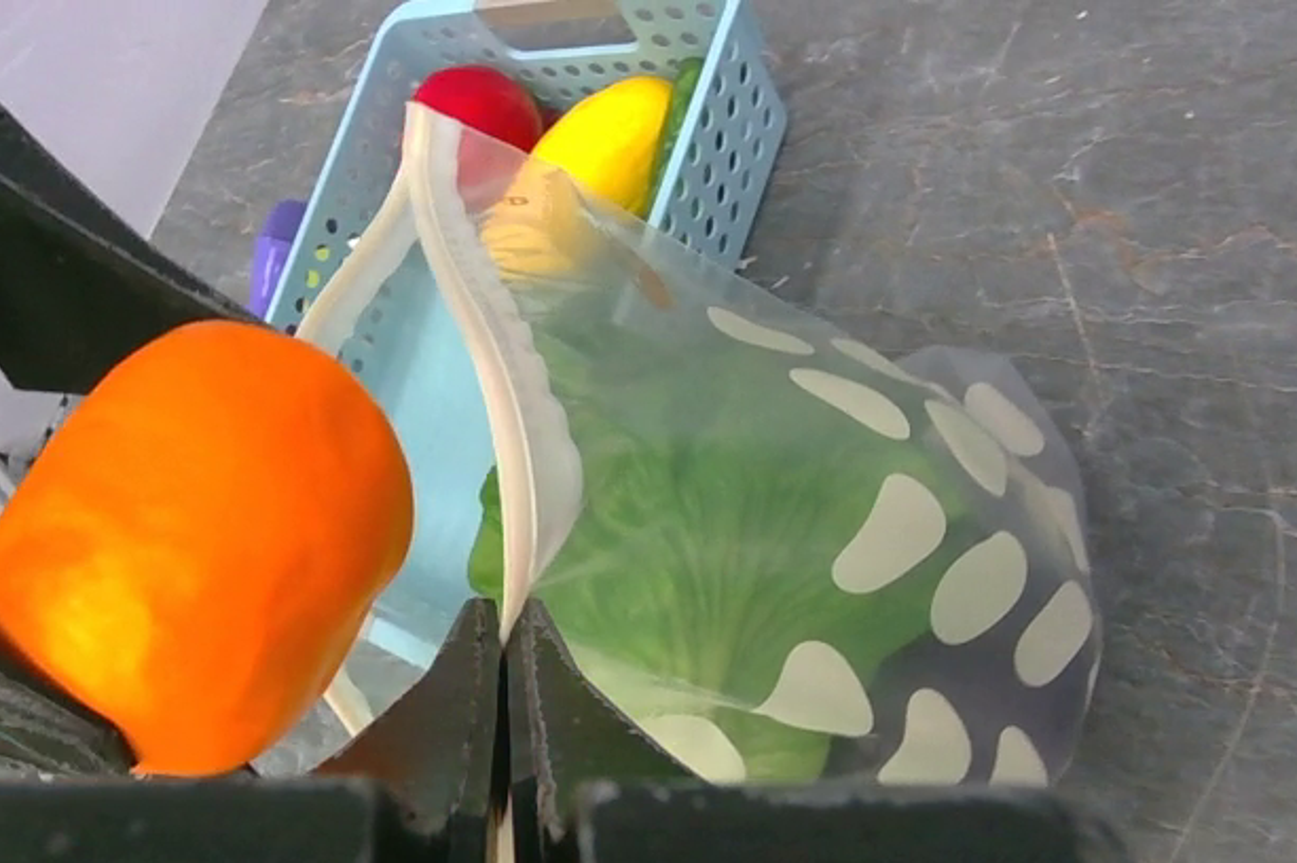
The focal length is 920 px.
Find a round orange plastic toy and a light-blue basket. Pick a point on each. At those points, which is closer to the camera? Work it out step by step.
Round orange plastic toy: pixel (206, 523), depth ≈ 13.4 cm
Light-blue basket: pixel (735, 85), depth ≈ 36.1 cm
Compare the depths: 13.4 < 36.1
Answer: round orange plastic toy
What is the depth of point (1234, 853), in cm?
26.8
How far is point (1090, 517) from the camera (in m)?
0.310
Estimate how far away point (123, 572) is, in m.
0.130
